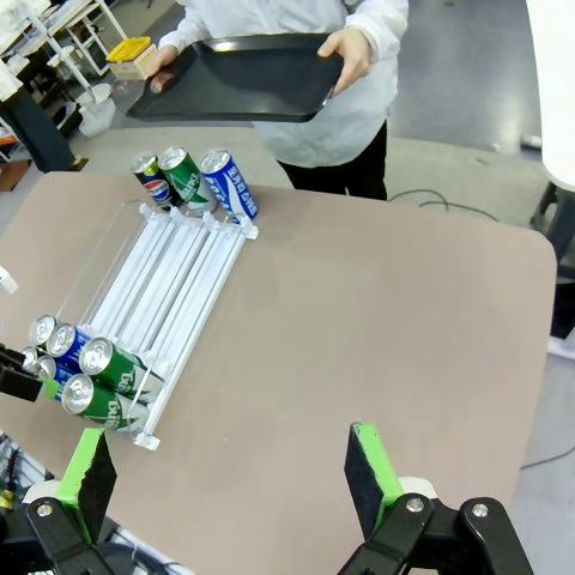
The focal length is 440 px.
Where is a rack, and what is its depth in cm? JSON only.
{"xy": [164, 262], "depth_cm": 74.0}
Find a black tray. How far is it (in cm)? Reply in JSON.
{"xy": [260, 78], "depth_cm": 60.5}
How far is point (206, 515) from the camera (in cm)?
52.2
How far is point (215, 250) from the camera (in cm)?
71.0
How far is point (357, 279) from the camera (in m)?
0.60
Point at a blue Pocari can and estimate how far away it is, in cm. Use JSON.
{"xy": [221, 173], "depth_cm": 62.8}
